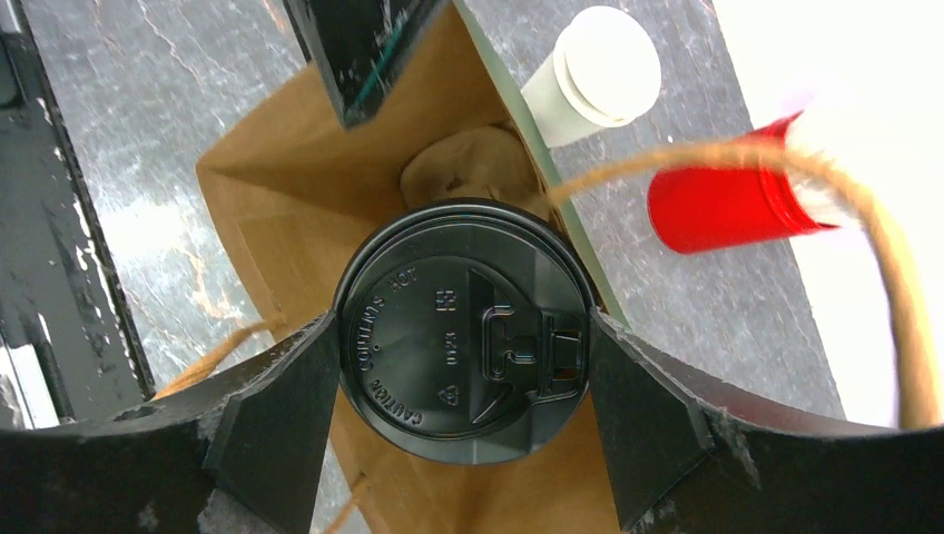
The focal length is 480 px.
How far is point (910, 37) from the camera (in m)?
0.489
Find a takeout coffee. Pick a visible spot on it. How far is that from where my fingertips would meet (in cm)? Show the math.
Where the fingertips would meet: at (464, 322), depth ≈ 15.0 cm
Takeout coffee: at (462, 289), depth ≈ 14.2 cm
Ahead = object depth − fingertip depth = 14.2 − 15.0 = -0.8 cm
Right of the fingertips ≈ -0.1 cm
Down from the fingertips ≈ -1.1 cm
Straight-line distance = √(ahead² + right² + down²) = √((-0.8)² + (-0.1)² + (-1.1)²) = 1.4 cm
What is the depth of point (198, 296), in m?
0.353
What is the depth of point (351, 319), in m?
0.144
